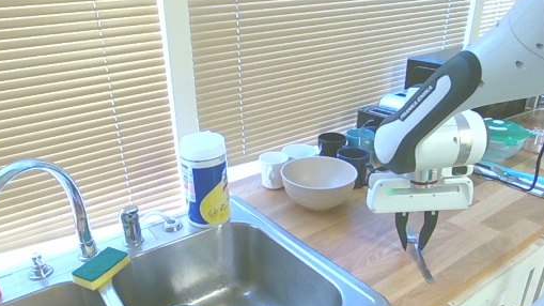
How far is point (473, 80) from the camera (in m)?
0.516
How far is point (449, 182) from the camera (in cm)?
80.2
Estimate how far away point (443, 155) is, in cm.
66.6
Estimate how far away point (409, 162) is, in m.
0.665
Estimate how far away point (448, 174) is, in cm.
78.7
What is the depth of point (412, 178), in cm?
79.5
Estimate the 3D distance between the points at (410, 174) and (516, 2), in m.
0.378
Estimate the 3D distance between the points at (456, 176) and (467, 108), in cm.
28.3
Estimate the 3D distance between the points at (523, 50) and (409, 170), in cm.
25.6
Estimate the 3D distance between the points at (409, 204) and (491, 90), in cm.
36.4
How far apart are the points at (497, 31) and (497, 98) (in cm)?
8.1
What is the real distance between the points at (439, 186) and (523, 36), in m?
0.409
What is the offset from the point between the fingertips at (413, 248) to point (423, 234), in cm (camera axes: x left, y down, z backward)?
-1.6, -3.2, 1.5
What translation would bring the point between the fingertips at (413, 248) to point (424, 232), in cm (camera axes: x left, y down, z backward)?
-1.5, -3.7, 2.1
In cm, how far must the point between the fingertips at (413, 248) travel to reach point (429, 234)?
4.8
